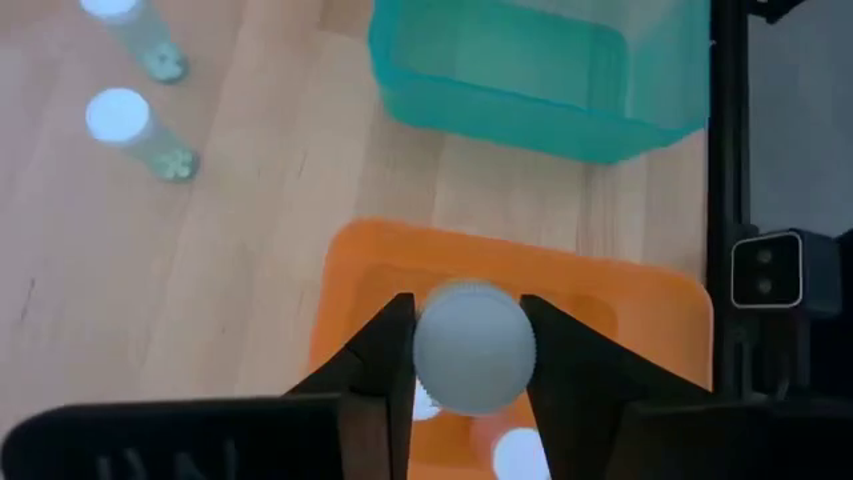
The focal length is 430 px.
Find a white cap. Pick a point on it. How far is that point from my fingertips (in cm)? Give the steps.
Where the fingertips would meet: at (470, 320), depth ≈ 11.0 cm
White cap: at (475, 342), depth ≈ 9.0 cm
Forward = object depth − fingertip depth = 9.0 − 11.0 = -2.0 cm
Right of the fingertips ≈ -0.1 cm
Down from the fingertips ≈ 0.1 cm
Total distance = √(forward² + right² + down²) = √((-2.0)² + (-0.1)² + 0.1²) = 2.0 cm
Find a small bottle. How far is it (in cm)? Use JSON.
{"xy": [125, 127], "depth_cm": 19.6}
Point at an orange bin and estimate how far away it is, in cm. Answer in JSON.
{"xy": [637, 302], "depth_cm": 27.9}
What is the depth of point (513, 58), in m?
0.306
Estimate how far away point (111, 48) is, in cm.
26.5
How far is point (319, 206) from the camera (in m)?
0.264
